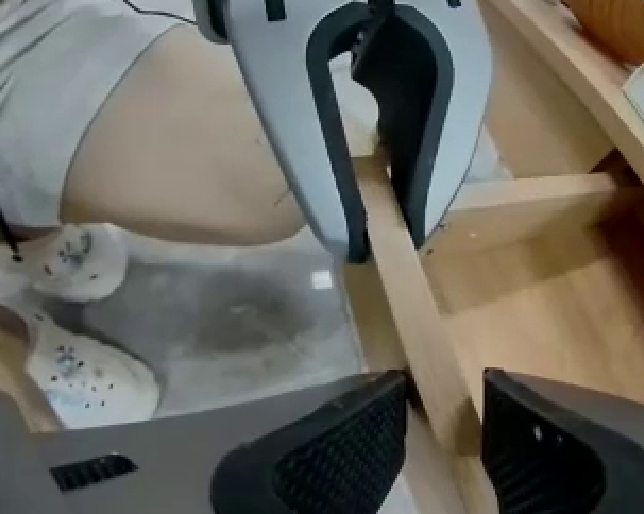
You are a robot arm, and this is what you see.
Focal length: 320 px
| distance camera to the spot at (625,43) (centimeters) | 18 |
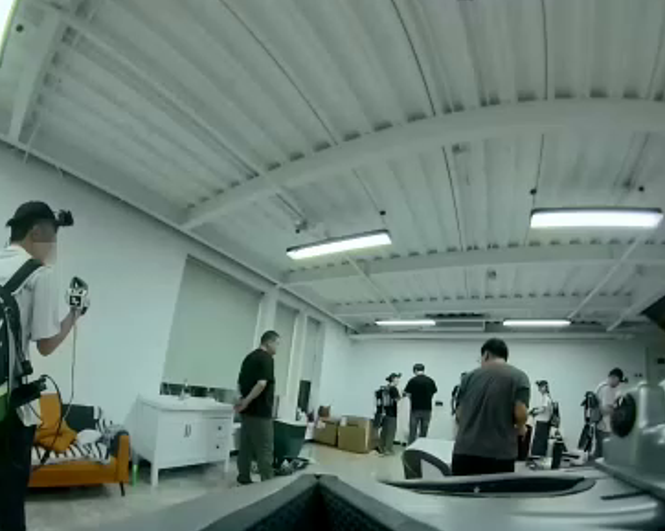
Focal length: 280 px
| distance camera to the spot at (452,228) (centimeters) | 297 |
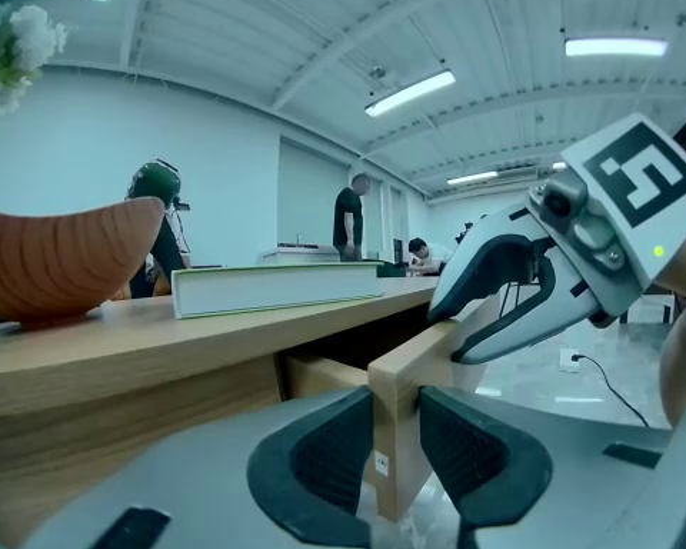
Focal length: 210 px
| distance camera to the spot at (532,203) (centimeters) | 11 |
